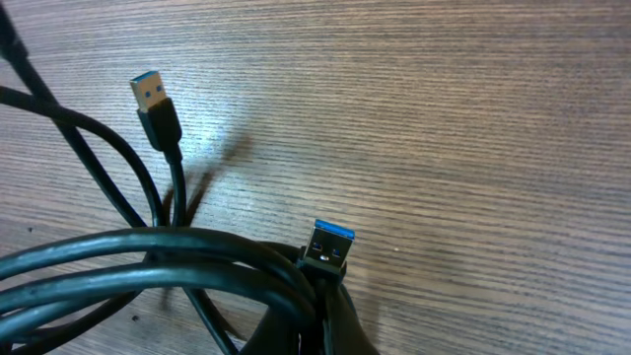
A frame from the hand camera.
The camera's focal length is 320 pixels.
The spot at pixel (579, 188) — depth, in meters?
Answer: 0.120 meters.
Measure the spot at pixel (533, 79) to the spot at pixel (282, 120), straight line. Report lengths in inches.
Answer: 4.3 inches.
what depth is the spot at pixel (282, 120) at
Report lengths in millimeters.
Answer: 155 millimeters.
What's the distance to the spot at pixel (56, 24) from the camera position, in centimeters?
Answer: 20.5 centimeters.
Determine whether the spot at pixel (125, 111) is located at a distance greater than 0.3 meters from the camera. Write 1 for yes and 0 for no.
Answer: 0
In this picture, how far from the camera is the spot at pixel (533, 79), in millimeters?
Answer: 128 millimeters.
